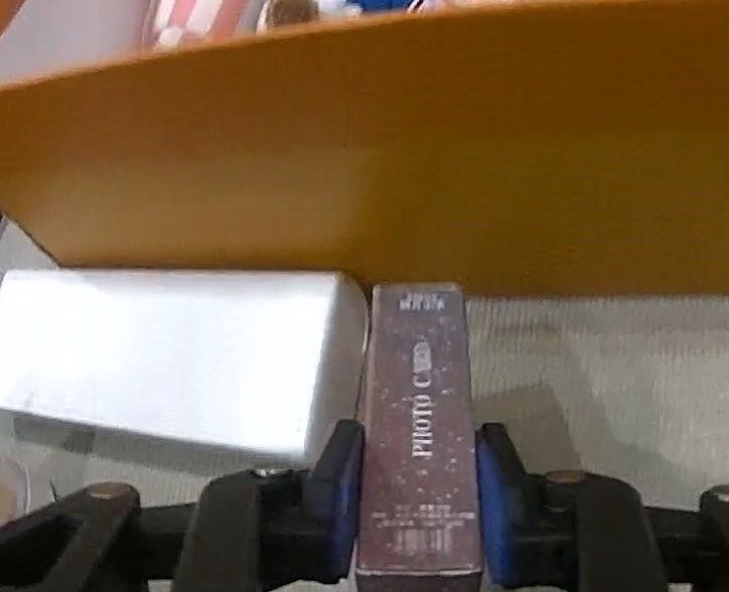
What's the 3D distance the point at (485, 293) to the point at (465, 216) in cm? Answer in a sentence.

The distance separating the point at (485, 293) and the point at (465, 216) is roughly 4.2 cm.

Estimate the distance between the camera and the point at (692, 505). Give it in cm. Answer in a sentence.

The distance between the lens and the point at (692, 505) is 19.1 cm.

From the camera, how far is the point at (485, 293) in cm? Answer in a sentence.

The camera is separated from the point at (485, 293) by 23.6 cm.

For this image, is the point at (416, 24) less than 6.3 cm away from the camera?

Nope.

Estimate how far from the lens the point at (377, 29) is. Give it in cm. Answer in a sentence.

In this image, the depth of the point at (377, 29) is roughly 14.7 cm.

